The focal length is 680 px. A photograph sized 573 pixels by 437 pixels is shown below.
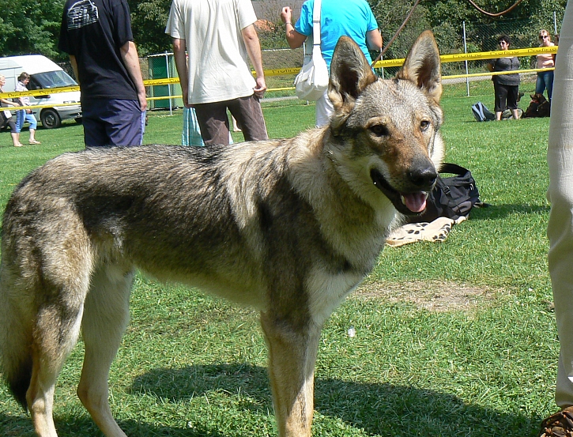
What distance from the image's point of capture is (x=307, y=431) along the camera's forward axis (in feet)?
9.28

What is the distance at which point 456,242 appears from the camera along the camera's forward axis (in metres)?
6.16

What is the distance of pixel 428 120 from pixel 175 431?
6.42 feet

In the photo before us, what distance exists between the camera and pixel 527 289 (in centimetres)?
484

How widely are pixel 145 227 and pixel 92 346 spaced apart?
0.72 metres

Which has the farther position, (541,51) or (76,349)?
(541,51)

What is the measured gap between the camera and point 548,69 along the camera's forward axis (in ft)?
53.3

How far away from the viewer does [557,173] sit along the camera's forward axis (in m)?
2.74

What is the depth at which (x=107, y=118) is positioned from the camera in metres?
5.74

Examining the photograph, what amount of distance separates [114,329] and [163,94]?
29330mm

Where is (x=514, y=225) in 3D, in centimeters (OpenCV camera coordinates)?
(218, 7, 654)

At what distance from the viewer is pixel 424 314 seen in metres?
4.52

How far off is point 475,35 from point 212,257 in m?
27.8

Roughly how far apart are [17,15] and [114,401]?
4073cm

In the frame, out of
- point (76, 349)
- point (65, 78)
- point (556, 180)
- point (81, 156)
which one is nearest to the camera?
point (556, 180)

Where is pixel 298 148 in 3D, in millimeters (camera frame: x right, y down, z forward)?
(53, -314, 3085)

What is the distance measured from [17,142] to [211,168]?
59.6 feet

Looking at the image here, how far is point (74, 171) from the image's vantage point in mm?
3142

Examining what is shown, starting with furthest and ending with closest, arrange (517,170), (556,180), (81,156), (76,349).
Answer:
(517,170) → (76,349) → (81,156) → (556,180)

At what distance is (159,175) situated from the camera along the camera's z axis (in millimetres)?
3178

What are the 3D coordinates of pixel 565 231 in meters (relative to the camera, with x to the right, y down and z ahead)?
(1.10, 0.05, 2.72)

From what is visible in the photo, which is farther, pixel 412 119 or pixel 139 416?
pixel 139 416

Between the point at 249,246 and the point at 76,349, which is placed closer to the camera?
the point at 249,246
